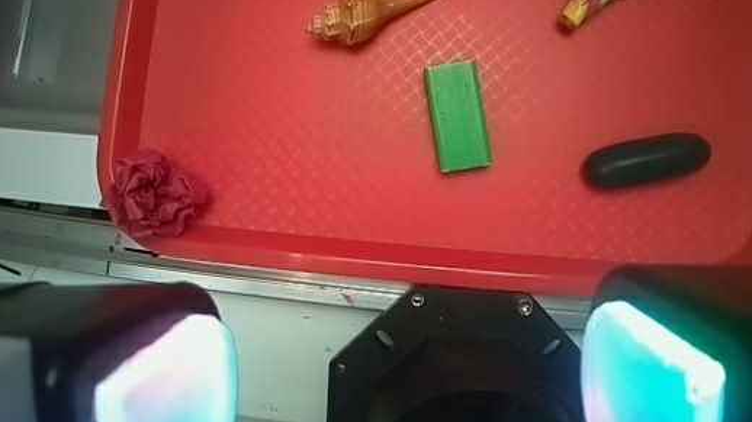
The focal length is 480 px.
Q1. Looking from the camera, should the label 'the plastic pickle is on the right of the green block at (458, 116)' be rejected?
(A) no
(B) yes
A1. (A) no

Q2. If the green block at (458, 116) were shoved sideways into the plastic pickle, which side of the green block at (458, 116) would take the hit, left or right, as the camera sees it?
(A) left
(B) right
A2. (B) right

